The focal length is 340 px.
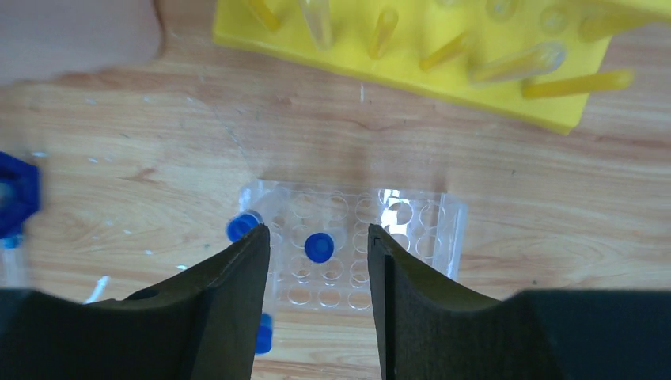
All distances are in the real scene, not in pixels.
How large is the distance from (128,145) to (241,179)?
0.081 m

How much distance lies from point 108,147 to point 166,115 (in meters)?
0.048

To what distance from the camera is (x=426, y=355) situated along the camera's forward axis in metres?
0.060

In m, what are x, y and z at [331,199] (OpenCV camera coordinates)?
(-0.001, 0.008, 0.233)

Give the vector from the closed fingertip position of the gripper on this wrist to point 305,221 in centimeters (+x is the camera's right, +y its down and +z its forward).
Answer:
(-1.3, 0.3, 8.6)

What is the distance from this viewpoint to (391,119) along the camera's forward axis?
223 millimetres

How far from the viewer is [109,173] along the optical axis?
237 mm

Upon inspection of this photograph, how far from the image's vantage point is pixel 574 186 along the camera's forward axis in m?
0.226

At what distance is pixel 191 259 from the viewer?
246 millimetres

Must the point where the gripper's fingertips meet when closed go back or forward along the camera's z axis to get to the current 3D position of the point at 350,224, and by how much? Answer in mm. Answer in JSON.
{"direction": "forward", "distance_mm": 85}

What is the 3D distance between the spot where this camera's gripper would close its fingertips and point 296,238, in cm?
9.1

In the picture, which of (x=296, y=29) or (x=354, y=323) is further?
(x=354, y=323)

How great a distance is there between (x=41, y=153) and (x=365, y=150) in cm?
22.6

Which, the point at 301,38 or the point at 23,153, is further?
the point at 23,153

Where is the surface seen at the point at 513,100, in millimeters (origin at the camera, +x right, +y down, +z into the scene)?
(110, -53, 204)

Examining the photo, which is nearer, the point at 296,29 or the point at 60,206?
the point at 296,29

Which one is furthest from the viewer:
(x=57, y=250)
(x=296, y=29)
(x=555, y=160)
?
(x=57, y=250)

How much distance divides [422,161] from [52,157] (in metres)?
0.256

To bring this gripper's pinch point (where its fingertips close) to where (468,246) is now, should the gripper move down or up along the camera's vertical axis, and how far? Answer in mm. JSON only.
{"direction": "down", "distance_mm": 21}

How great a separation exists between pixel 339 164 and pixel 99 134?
0.546ft

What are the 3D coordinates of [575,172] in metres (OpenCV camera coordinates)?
(0.162, -0.010, 0.224)

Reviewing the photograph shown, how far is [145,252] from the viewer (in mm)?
246

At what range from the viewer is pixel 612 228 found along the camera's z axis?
23.0 cm

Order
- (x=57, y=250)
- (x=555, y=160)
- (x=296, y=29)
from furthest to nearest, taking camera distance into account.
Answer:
(x=57, y=250)
(x=555, y=160)
(x=296, y=29)

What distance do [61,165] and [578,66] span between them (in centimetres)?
34.2

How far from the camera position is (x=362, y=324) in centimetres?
25.0

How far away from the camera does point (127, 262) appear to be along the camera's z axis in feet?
0.814
